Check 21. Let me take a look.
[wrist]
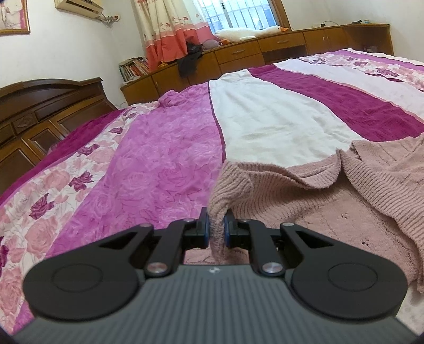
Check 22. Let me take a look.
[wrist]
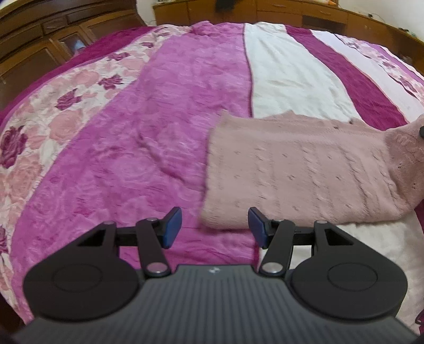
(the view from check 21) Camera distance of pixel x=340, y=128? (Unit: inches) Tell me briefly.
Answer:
Pixel x=340, y=128 sits 13.9 inches from the camera.
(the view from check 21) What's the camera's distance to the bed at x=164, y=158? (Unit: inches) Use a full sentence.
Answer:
As far as I can tell, the bed at x=164, y=158 is 19.0 inches from the camera.
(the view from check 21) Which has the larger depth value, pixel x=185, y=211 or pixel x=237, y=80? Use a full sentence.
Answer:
Measured from the camera, the farther of pixel x=185, y=211 and pixel x=237, y=80 is pixel x=237, y=80.
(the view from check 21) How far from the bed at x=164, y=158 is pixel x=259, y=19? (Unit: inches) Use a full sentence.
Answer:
The 3D distance between pixel x=259, y=19 and the bed at x=164, y=158 comes to 114.5 inches.
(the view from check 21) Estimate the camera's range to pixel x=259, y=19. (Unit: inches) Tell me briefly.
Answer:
The camera sees pixel x=259, y=19 at a depth of 91.0 inches.
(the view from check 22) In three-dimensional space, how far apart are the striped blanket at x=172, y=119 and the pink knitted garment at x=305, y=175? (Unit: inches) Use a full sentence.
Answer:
Measured in 3D, the distance from the striped blanket at x=172, y=119 to the pink knitted garment at x=305, y=175 is 10.3 inches.
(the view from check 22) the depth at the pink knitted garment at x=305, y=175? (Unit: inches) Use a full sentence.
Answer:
Looking through the camera, the pink knitted garment at x=305, y=175 is about 10.1 inches away.
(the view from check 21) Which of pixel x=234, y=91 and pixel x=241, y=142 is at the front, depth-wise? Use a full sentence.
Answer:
Between pixel x=234, y=91 and pixel x=241, y=142, the lens is nearest to pixel x=241, y=142.
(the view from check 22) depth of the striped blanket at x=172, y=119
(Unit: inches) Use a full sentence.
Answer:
Along the camera's viewing axis, the striped blanket at x=172, y=119 is 14.7 inches out.
